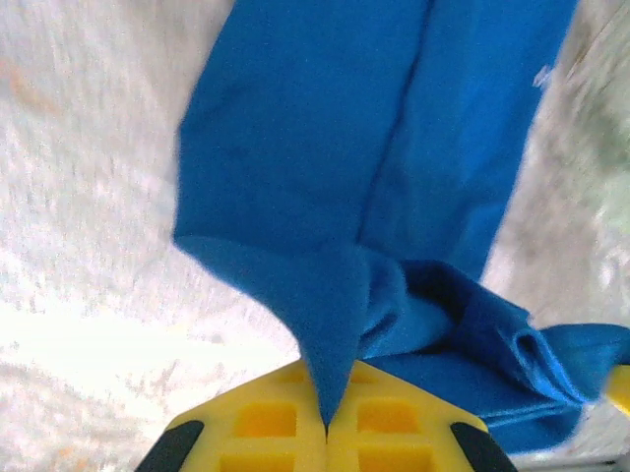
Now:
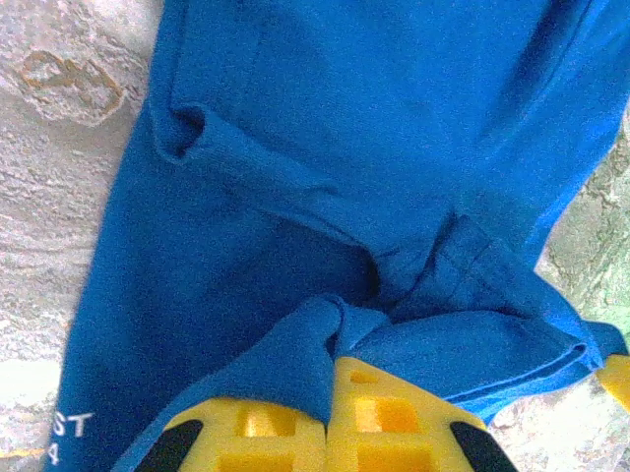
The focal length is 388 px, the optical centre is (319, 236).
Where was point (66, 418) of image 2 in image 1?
out of view
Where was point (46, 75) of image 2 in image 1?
out of view
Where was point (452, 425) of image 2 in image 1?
on the gripper
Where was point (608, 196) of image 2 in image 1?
out of view
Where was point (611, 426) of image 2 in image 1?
out of view
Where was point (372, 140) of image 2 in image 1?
out of view
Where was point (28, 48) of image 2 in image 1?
out of view
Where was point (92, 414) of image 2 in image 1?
out of view
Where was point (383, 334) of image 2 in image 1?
moved
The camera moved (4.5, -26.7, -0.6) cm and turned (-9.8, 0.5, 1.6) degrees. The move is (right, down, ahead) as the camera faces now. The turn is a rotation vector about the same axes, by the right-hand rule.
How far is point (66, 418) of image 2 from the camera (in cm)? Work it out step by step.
In image 1: out of view, so can't triangulate
Estimated depth ≈ 12.1 cm
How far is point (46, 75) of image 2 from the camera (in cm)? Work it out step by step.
In image 1: out of view, so can't triangulate
Estimated depth ≈ 9.4 cm
